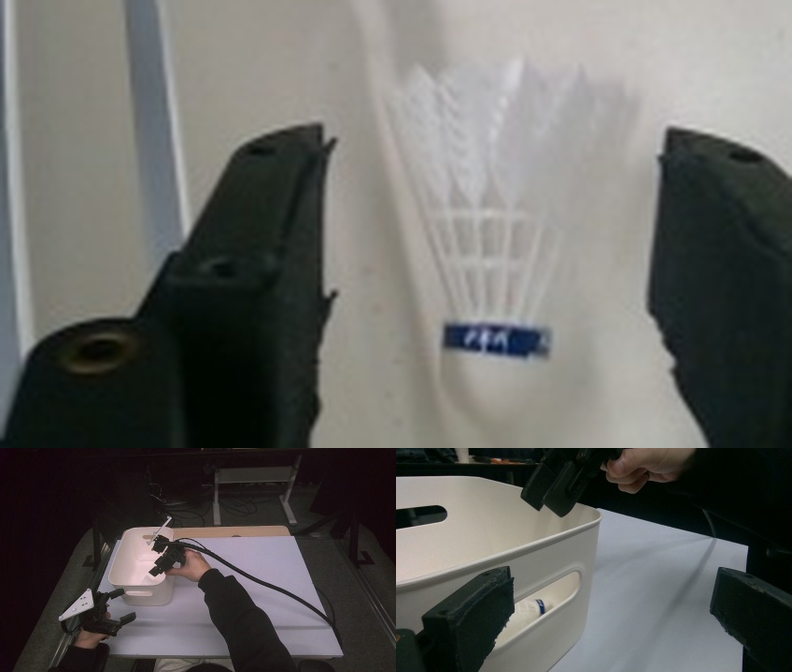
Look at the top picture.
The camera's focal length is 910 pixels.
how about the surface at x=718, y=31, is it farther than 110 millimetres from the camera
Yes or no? Yes.
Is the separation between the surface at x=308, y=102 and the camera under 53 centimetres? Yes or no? Yes.
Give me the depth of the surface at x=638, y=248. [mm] 251
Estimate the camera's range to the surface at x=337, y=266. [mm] 254
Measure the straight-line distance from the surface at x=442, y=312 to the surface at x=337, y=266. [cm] 3
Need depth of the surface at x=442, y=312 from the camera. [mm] 253
